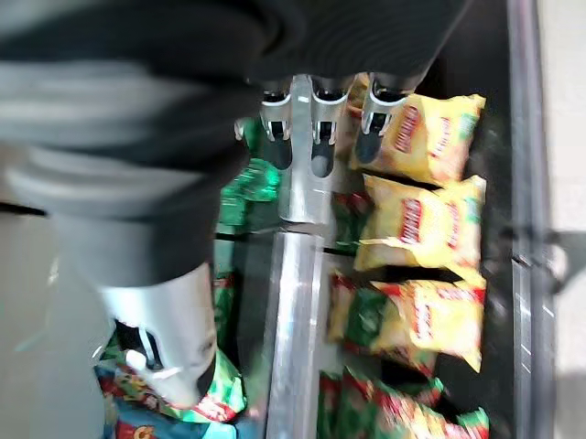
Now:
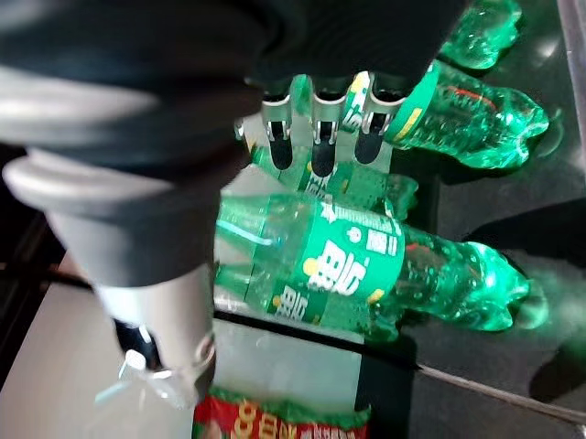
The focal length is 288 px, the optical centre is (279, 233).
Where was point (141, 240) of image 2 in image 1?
on the gripper
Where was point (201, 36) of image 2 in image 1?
on the gripper
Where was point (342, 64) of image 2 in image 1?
on the gripper
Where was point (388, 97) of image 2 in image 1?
on the gripper
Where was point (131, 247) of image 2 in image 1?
on the gripper
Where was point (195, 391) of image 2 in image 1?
on the gripper
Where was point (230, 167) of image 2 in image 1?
on the gripper
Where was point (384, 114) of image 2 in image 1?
on the gripper
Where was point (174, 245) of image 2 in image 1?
on the gripper
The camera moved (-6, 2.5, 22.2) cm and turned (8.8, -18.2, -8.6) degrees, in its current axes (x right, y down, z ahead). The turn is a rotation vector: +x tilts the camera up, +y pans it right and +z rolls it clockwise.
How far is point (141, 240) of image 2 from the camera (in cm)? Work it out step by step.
Match in image 1: it moves with the camera, so can't triangulate
Depth ~ 5.8 cm
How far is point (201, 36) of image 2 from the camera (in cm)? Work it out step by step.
Match in image 1: it moves with the camera, so can't triangulate
Depth ~ 4.3 cm
